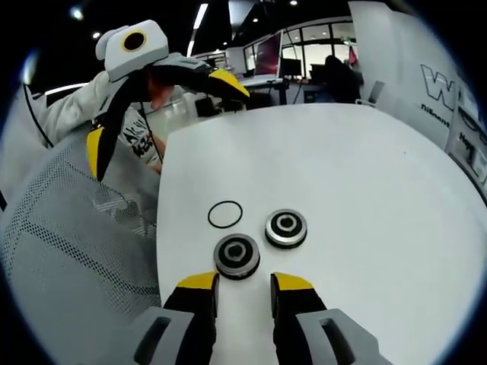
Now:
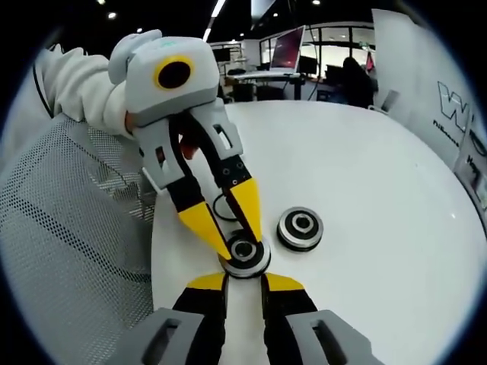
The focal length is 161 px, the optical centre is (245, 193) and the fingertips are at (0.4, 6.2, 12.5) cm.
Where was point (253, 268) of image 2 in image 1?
[244, 267]
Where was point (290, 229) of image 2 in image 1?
[275, 229]
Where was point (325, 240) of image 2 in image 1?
[310, 237]
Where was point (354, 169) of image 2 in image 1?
[339, 166]
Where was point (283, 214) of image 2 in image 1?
[269, 217]
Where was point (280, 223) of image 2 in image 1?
[266, 224]
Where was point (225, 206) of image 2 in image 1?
[219, 215]
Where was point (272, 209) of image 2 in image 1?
[260, 212]
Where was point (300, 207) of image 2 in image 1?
[285, 209]
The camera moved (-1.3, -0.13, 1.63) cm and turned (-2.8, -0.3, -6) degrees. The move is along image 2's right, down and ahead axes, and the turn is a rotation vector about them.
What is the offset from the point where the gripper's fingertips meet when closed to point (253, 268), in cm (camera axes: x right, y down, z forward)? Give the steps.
Match in image 1: (244, 267)
Lens distortion: too large to triangulate
Depth by eye ≈ 11.2 cm
Right of the camera ≈ 0.6 cm
Down from the camera ≈ 5.6 cm
Offset = (right, down, depth) - fingertips = (0.6, 5.6, 11.2) - (0.4, 6.2, 12.5) = (0.2, -0.6, -1.3) cm
Between the fingers? yes
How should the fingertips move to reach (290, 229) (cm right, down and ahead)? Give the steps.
Match in image 1: (275, 229)
Lens distortion: small
Corrected for the turn = (275, 229) rotated by (2.8, 0.3, 6) degrees = (272, 224)
Parallax in x = 272 - 290 = -18 px
Pixels from centre = 272 - 245 = 27 px
Depth = (focal length · move right - pixels from centre · move ahead) / parallax = (161 · (-1.3) - 27 · 1.63) / (-18) = (-209.3 - 44.01) / (-18) = -253.31 / (-18) = 14.1 cm
Right of the camera ≈ 4.1 cm
Down from the camera ≈ 3.2 cm
Offset = (right, down, depth) - fingertips = (4.1, 3.2, 14.1) - (0.4, 6.2, 12.5) = (3.7, -3.0, 1.6) cm
Between the fingers? no
